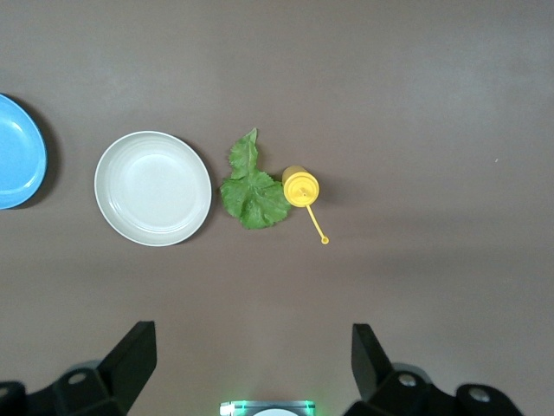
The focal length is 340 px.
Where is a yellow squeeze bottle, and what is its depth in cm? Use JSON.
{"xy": [300, 186], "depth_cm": 44.6}
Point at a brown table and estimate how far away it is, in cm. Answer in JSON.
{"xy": [415, 104], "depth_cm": 56.1}
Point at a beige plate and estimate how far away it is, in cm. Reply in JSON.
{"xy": [153, 188], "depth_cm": 58.6}
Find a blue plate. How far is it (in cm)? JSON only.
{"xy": [17, 152], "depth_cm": 56.7}
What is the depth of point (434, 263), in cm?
62.2
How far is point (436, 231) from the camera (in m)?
0.609
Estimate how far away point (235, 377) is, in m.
0.673
